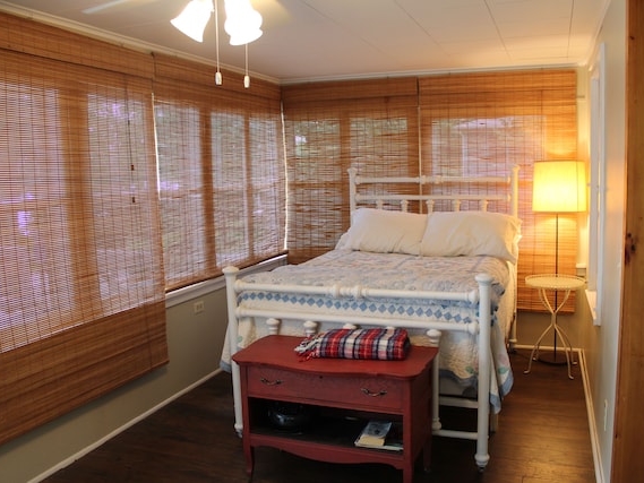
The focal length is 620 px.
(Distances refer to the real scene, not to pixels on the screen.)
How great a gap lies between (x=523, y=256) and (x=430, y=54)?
5.63 feet

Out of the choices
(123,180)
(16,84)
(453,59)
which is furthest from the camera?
(453,59)

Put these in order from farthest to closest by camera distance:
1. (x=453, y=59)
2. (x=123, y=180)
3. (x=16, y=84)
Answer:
(x=453, y=59), (x=123, y=180), (x=16, y=84)

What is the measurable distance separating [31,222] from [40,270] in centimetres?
24

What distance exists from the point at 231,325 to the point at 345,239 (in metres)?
1.61

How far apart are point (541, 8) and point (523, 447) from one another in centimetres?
220

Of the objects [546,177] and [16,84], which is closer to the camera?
[16,84]

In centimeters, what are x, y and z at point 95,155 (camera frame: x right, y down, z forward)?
(-120, -46, 331)

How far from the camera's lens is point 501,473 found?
9.55 feet

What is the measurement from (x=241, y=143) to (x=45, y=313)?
215 cm

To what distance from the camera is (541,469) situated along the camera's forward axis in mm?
2935

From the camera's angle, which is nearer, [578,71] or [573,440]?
[573,440]

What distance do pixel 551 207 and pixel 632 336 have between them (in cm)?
248

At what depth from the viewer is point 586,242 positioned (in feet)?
14.4

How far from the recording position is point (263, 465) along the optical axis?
10.1 ft

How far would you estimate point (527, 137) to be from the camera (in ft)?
15.2

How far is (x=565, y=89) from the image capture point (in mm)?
4516

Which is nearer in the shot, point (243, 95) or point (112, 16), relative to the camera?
point (112, 16)

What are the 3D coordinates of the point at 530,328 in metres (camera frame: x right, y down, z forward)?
(1.64, 0.69, 4.84)

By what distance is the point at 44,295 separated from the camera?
301cm

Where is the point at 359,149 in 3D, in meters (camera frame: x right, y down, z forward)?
(0.31, -0.76, 5.10)

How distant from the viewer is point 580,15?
3112 millimetres

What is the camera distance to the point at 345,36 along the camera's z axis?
3.50 meters
